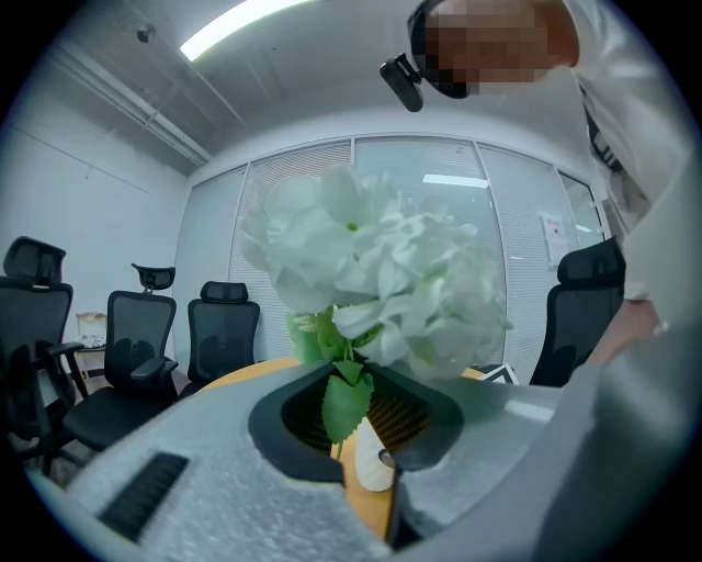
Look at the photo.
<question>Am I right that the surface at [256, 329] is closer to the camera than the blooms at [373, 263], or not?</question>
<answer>No.</answer>
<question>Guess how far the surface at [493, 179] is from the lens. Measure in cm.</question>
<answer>101.3 cm.</answer>
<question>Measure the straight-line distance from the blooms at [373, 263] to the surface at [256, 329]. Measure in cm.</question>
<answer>140.9 cm.</answer>
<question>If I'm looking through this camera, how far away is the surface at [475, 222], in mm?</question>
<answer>1006 mm.</answer>
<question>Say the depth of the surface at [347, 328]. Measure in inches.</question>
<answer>3.5 in.</answer>
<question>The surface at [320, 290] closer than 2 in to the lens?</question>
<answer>No.</answer>
